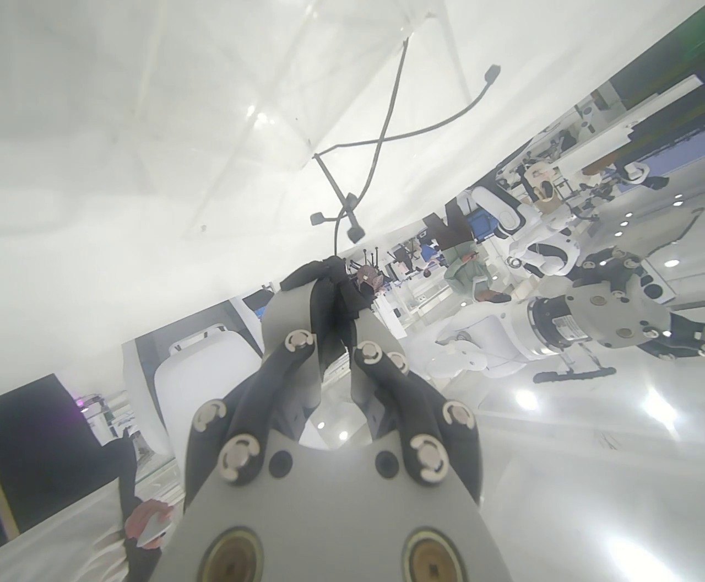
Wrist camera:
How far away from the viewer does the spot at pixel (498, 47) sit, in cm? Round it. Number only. 15
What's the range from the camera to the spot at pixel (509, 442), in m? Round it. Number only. 5.07
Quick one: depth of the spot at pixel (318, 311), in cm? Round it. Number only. 11
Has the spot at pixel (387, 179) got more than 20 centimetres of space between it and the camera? Yes.
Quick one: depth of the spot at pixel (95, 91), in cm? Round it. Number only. 7
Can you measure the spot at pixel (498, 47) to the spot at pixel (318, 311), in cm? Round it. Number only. 20
